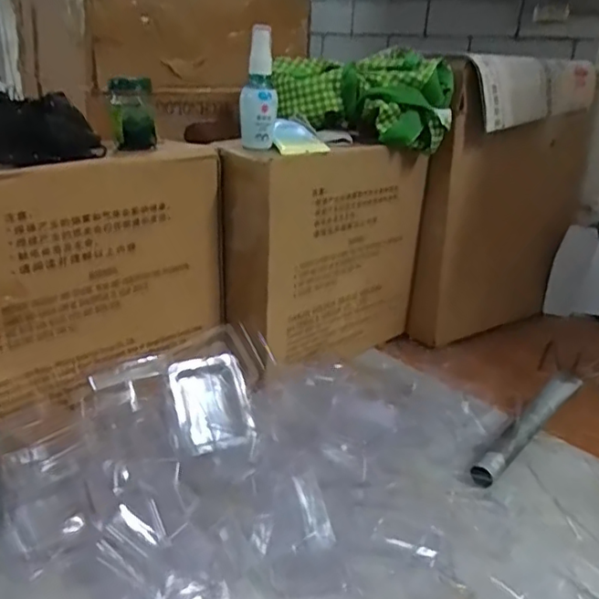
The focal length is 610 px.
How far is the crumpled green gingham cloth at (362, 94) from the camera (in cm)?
74.4
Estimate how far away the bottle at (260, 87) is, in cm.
63.3
